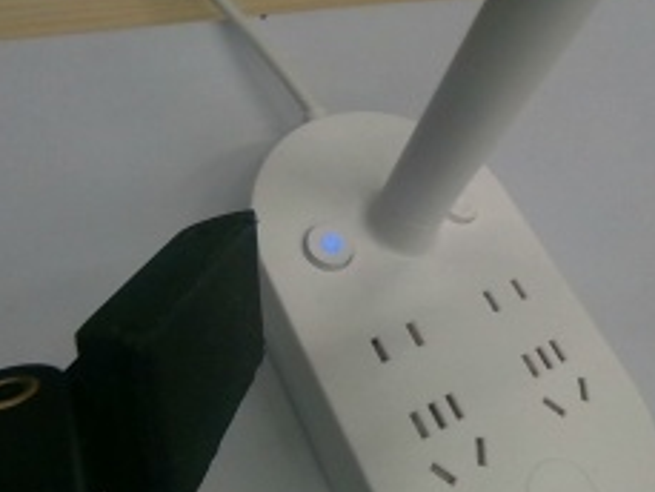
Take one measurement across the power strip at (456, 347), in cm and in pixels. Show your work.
True span: about 9.9 cm
Endpoints: (305, 416), (573, 295)
Span in the image = sqrt((573 - 305)^2 + (416 - 295)^2) = 294 px
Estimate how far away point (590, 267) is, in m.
0.273
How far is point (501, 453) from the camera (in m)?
0.177
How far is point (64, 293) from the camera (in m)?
0.188
